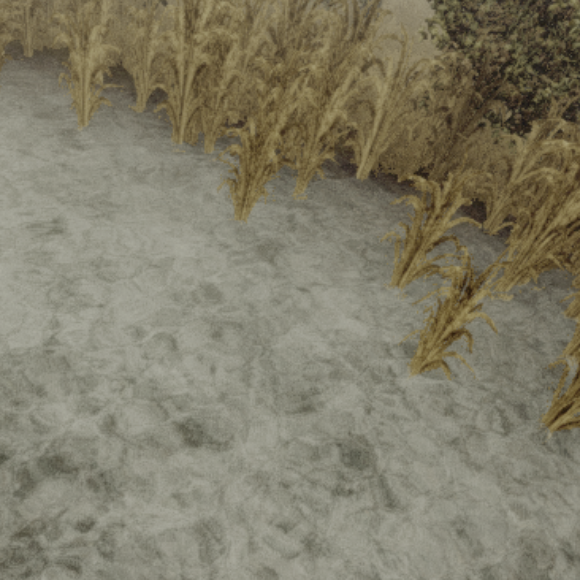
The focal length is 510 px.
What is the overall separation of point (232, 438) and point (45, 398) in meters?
1.31

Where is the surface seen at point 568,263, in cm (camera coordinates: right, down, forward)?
(260, -22, 544)

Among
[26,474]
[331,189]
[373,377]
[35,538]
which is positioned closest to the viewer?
[35,538]

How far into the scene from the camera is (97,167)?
5597 millimetres

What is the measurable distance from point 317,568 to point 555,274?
4637 millimetres

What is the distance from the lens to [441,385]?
437 cm

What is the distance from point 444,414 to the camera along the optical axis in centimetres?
413

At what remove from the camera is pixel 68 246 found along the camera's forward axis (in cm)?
445

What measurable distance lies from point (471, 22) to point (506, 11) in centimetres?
36

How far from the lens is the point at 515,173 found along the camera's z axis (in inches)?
247

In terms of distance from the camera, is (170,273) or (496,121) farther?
(496,121)

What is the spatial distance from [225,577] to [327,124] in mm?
4449

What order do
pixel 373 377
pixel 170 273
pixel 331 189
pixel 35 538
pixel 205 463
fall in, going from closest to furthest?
pixel 35 538 < pixel 205 463 < pixel 373 377 < pixel 170 273 < pixel 331 189

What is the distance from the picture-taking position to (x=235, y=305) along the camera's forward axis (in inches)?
175

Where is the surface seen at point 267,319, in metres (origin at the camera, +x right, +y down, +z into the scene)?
(-0.23, 0.27, 4.42)

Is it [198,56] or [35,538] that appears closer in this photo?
[35,538]

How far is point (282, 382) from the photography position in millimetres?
3916

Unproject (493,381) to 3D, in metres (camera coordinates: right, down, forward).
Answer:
(1.67, 0.79, 4.59)

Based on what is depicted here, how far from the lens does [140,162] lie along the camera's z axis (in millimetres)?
5914

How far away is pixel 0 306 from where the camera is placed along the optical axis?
12.1 ft

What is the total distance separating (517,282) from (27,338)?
469 centimetres

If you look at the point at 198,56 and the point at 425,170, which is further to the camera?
the point at 425,170

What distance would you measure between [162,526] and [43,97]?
20.0 feet
